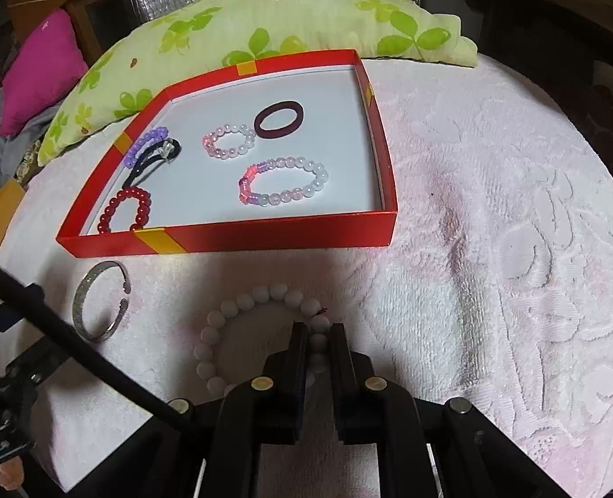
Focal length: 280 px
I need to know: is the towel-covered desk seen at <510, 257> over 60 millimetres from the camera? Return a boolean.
true
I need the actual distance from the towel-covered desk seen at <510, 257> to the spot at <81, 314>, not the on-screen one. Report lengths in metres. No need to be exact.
0.31 metres
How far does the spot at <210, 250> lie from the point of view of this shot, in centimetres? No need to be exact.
16 centimetres
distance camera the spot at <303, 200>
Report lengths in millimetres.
174 millimetres
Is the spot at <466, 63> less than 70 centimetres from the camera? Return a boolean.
true
